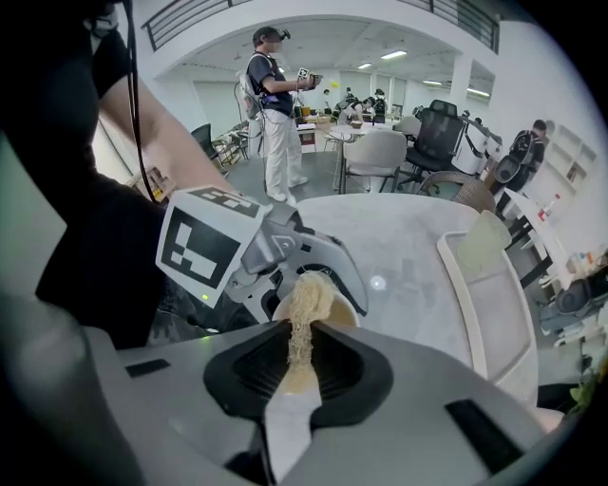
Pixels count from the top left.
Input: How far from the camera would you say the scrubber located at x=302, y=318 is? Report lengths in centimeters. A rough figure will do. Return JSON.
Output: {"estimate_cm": 10}
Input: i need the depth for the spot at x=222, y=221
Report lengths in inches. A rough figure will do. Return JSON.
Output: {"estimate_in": 3}
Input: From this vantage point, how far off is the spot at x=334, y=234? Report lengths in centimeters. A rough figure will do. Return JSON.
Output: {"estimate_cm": 29}
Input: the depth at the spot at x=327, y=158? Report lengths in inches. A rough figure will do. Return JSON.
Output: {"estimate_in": 80}
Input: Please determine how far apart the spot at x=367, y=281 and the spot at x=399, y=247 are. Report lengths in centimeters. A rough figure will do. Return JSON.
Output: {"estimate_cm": 11}
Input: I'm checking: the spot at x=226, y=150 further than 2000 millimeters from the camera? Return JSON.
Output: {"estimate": true}
